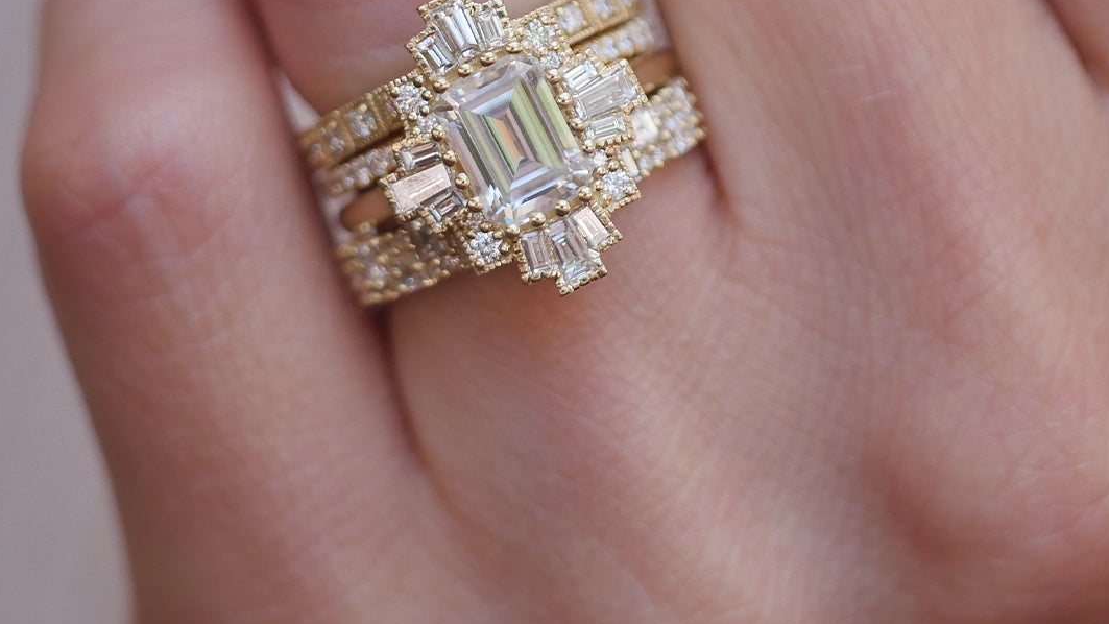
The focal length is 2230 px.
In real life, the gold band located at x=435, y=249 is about 2.0 cm long.
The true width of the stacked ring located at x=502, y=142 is 1.9 cm.
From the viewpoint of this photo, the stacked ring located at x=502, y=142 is 11.0 cm away.
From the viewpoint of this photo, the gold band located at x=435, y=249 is 11.1 cm away.
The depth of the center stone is 11.0 cm.
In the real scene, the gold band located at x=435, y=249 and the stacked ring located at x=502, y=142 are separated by 0.6 cm, point to point.
